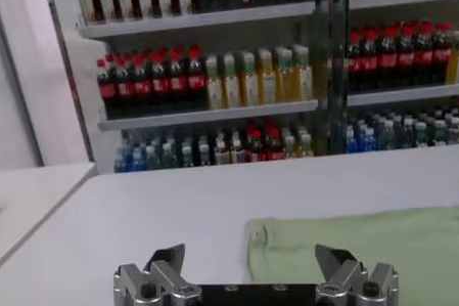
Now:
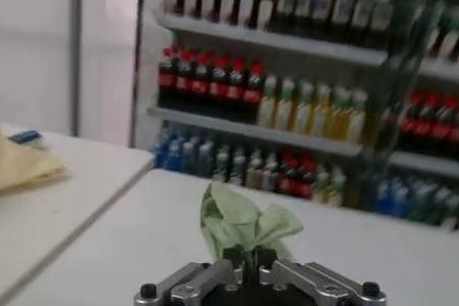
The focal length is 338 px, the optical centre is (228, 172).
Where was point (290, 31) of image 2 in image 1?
[216, 6]
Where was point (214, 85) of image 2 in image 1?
[156, 82]
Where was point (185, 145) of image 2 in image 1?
[147, 150]
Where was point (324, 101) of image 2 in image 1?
[268, 66]
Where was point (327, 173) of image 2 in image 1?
[293, 135]
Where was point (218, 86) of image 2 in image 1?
[160, 81]
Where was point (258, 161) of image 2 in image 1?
[223, 143]
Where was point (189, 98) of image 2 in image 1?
[136, 102]
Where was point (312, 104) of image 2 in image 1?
[257, 73]
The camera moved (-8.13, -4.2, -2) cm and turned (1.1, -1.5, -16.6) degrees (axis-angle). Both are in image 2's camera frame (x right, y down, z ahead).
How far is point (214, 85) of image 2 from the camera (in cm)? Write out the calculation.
Same point in image 1: (156, 82)
Lens distortion: small
With the camera's turn undone = (156, 82) rotated by (-1.1, 1.5, 16.6) degrees = (193, 74)
Parallax in x = 193 - 214 = -21 px
Pixels from centre = 193 - 228 = -35 px
Depth = (focal length × move right - pixels from centre × move ahead) / parallax = (338 × (-8.13) - (-35) × (-2)) / (-21) = (-2747.94 - 70) / (-21) = -2817.94 / (-21) = 134.2 cm
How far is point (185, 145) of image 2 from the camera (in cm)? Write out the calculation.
Same point in image 1: (147, 150)
Lens distortion: small
With the camera's turn undone = (147, 150) rotated by (-1.1, 1.5, 16.6) degrees = (165, 136)
Parallax in x = 165 - 185 = -20 px
Pixels from centre = 165 - 228 = -63 px
Depth = (focal length × move right - pixels from centre × move ahead) / parallax = (338 × (-8.13) - (-63) × (-2)) / (-20) = (-2747.94 - 126) / (-20) = -2873.94 / (-20) = 143.7 cm
